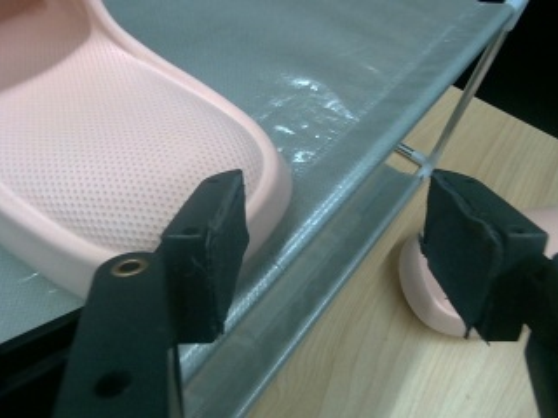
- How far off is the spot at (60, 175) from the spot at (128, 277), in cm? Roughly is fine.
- 9cm.
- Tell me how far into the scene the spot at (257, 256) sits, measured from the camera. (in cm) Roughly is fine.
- 13cm.
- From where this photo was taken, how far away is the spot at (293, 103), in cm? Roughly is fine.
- 19cm.
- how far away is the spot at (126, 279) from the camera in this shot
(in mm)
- 72mm.
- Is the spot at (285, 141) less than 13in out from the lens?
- Yes.
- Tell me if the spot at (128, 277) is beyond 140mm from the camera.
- No.
